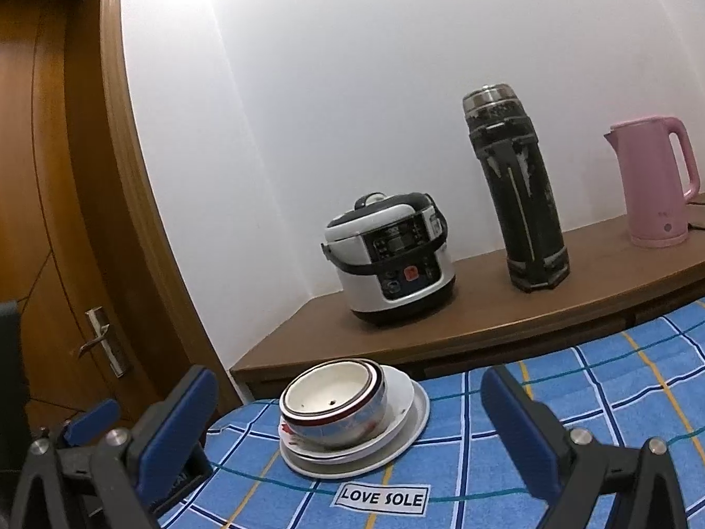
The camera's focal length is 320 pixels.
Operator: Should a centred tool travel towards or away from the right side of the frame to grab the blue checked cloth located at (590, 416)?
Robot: towards
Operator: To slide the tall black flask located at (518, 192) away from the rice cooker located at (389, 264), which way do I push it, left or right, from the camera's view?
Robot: right
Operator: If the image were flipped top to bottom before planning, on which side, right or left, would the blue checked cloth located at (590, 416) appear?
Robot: right
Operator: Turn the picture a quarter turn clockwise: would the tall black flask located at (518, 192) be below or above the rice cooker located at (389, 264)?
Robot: below
